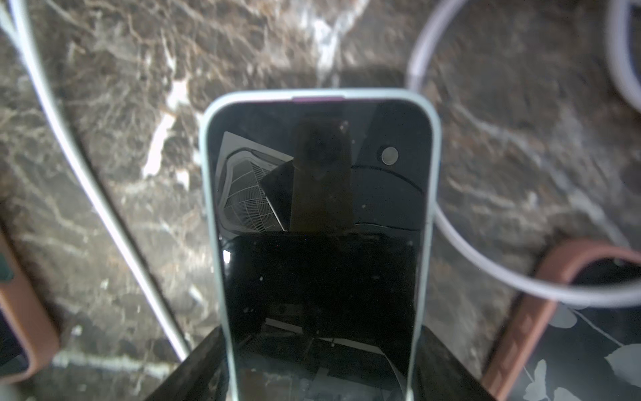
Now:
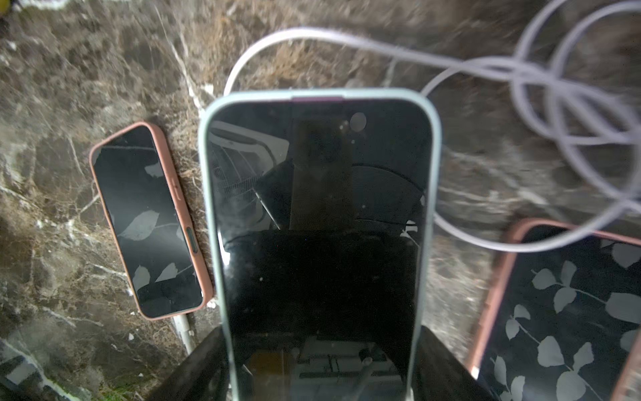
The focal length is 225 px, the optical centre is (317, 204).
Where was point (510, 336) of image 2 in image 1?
out of view
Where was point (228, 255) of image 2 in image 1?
moved
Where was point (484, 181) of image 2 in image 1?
[521, 176]
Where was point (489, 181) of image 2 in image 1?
[528, 177]
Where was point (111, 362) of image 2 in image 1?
out of view
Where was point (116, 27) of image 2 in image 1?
out of view
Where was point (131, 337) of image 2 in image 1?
out of view
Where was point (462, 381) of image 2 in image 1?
on the gripper
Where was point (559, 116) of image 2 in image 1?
out of view
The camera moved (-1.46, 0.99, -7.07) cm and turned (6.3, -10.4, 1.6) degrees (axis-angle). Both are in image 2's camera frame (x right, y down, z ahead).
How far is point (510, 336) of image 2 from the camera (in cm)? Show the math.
In image 1: out of view, so can't triangulate
Depth by eye ≈ 13.8 cm
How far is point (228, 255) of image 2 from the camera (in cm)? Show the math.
In image 1: it moved, so can't triangulate
Depth by eye ≈ 6.8 cm
